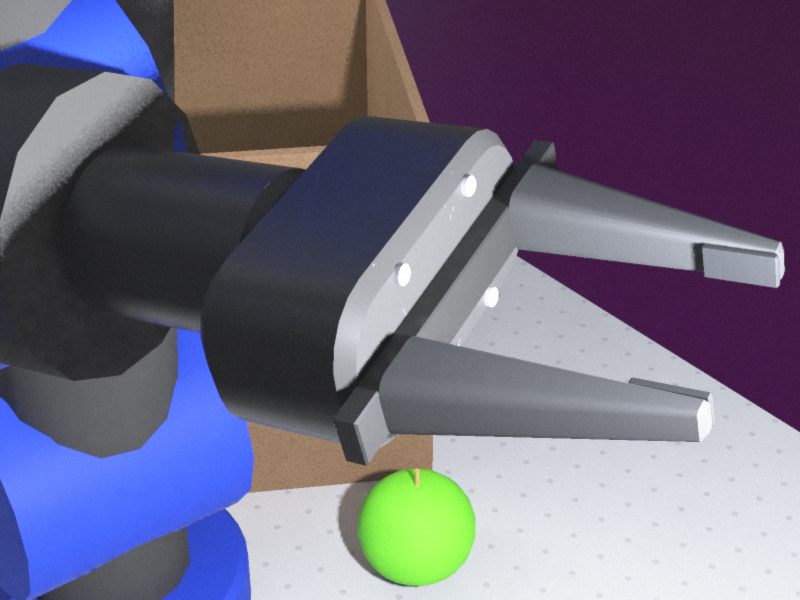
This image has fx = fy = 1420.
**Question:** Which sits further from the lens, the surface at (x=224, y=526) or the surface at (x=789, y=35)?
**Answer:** The surface at (x=789, y=35).

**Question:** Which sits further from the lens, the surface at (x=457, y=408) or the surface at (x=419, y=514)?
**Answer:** The surface at (x=419, y=514).

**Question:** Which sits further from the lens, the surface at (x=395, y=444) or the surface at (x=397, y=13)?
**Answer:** The surface at (x=397, y=13).

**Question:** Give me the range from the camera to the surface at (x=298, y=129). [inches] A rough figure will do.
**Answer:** ~39 in.

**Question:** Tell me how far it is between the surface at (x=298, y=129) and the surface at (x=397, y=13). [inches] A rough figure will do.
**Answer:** ~121 in.

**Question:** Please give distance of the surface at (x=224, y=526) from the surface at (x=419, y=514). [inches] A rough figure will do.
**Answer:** ~4 in.

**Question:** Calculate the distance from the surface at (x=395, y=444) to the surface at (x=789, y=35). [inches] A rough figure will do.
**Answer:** ~130 in.

